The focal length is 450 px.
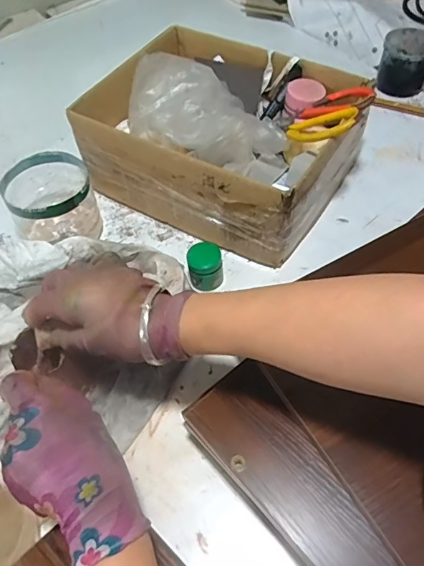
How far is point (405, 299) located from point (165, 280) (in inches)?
12.46

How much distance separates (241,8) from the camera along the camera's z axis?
98.9cm

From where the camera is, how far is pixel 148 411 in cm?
45.6

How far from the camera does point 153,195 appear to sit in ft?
1.916

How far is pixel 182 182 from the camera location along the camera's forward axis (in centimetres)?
53.1

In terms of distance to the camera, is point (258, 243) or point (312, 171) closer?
point (312, 171)

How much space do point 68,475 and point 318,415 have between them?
7.77 inches

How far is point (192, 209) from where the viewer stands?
555mm

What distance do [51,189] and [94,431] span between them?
43.6cm

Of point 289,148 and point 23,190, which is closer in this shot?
point 289,148

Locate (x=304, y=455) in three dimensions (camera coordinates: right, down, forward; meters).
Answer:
(0.073, 0.137, 0.362)

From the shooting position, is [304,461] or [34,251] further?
[34,251]

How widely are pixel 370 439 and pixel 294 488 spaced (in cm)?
7.1

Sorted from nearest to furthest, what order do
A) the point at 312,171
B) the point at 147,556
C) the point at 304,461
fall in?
the point at 147,556, the point at 304,461, the point at 312,171

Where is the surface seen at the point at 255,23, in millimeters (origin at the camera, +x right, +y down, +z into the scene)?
(94, -564, 986)

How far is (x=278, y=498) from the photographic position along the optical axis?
0.348 m

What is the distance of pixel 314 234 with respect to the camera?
59.2 centimetres

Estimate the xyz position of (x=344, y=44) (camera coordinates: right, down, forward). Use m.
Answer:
(0.256, -0.462, 0.880)

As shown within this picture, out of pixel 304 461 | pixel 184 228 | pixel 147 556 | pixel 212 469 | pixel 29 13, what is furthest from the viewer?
pixel 29 13

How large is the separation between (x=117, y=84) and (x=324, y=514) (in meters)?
0.609

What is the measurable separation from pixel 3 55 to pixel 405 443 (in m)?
1.010

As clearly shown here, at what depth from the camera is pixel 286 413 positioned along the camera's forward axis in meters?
0.379

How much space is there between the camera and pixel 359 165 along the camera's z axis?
0.672m
